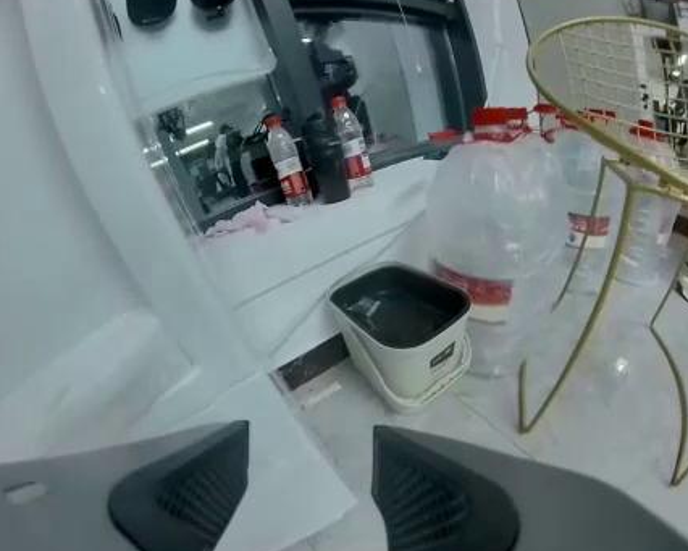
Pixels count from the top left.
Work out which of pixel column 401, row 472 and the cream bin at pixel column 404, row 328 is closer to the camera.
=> pixel column 401, row 472
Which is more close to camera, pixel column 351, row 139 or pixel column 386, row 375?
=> pixel column 386, row 375
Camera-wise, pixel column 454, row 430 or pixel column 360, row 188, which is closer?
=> pixel column 454, row 430
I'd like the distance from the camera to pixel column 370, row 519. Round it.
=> 30cm
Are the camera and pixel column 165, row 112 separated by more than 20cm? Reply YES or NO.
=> YES
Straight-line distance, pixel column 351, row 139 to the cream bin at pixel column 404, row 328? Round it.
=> 44cm
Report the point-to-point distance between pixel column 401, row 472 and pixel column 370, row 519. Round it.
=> 40cm
